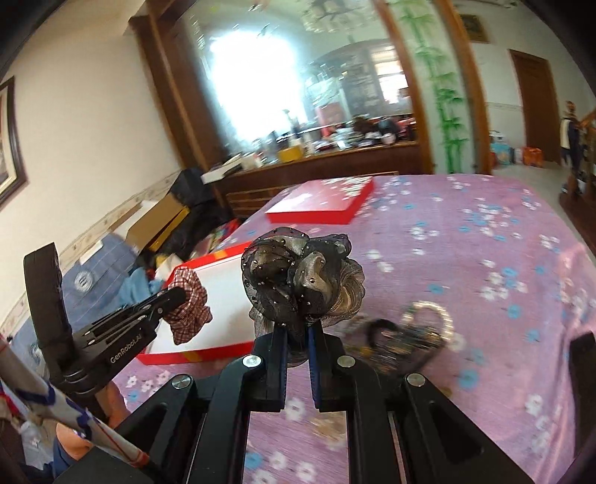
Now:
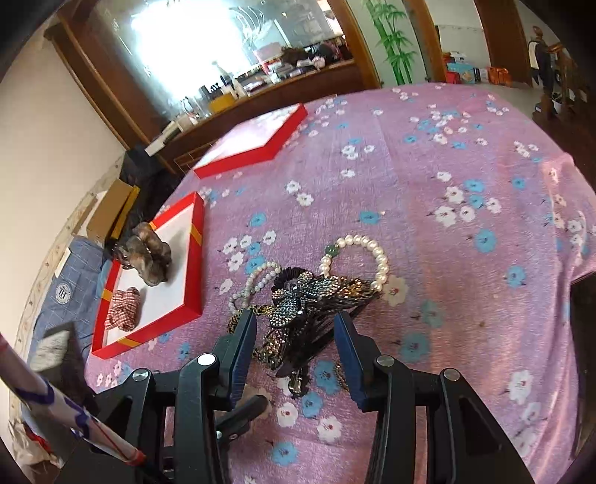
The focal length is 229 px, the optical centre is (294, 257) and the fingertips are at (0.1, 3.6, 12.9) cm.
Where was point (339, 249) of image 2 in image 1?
[416, 310]
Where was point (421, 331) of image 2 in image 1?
[472, 368]
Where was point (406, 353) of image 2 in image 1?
[462, 382]
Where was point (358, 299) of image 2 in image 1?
[431, 346]
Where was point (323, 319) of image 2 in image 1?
[406, 358]
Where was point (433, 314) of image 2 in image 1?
[480, 358]
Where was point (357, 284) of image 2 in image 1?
[432, 336]
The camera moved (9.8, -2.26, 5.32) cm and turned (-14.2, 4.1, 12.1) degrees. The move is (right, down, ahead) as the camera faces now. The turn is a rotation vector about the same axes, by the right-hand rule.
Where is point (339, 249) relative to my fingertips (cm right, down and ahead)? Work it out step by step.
In image 1: (416, 310)
Lens distortion: too large to triangulate
Estimated depth ~ 22.3 cm
Right of the camera = (x - centre x) * depth / focal length = (339 - 294) * 22.3 / 229 = 4.4 cm
Down from the camera = (y - centre y) * depth / focal length = (249 - 257) * 22.3 / 229 = -0.8 cm
From the fingertips = (right, down, depth) - fingertips = (4.4, -0.8, 22.3) - (0.1, 3.6, 12.9) = (4.3, -4.4, 9.4) cm
If I closed now, would that point be between the fingertips? no
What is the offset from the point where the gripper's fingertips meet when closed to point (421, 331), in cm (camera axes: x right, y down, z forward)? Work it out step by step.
In image 1: (472, 368)
Lens distortion: too large to triangulate
Estimated depth ~ 14.4 cm
Right of the camera ~ 9.4 cm
Down from the camera ~ 5.5 cm
From the fingertips = (right, down, depth) - fingertips = (9.4, 5.5, 14.4) - (0.1, 3.6, 12.9) = (9.3, 1.9, 1.5) cm
If I closed now, would that point be between the fingertips? no
